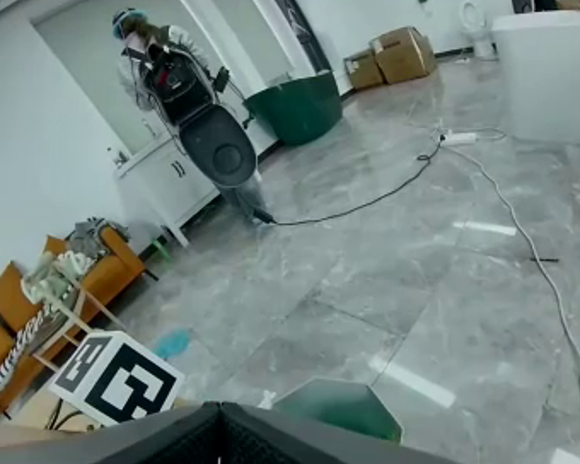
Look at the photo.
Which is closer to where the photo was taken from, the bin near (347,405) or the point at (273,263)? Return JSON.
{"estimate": "bin near (347,405)"}

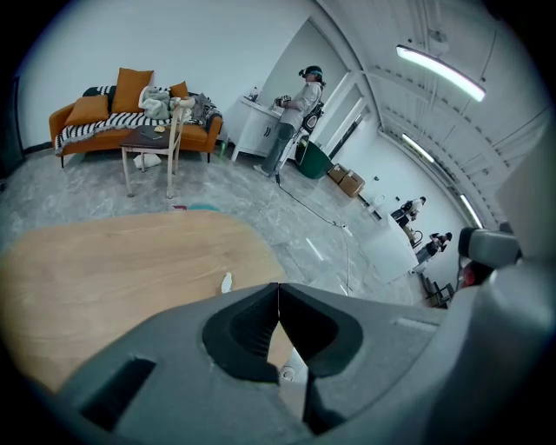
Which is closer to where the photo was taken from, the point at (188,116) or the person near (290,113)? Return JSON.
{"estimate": "point at (188,116)"}

